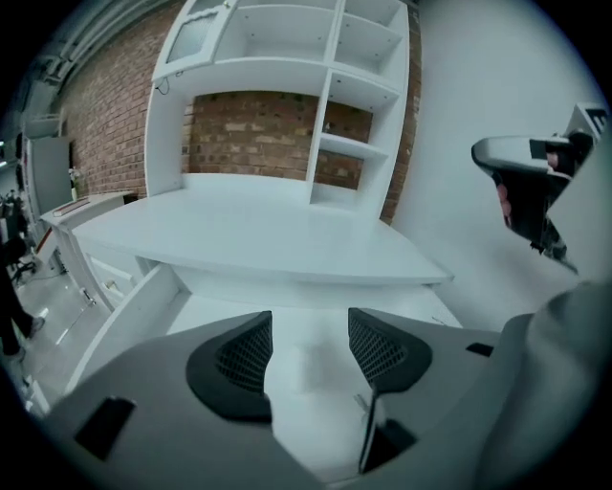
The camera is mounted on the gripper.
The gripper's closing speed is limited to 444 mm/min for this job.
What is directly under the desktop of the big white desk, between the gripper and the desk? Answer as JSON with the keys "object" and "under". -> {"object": "drawer", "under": "desktop"}
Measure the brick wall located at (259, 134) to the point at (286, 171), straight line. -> 23.8 centimetres.
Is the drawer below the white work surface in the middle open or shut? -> Open
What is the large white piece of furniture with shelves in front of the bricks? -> It is a white desk with a shelving hutch on top.
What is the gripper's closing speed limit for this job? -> 444 mm/min
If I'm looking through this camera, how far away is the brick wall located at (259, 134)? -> 60.6 centimetres.
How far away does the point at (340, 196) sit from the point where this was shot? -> 70.2 centimetres.
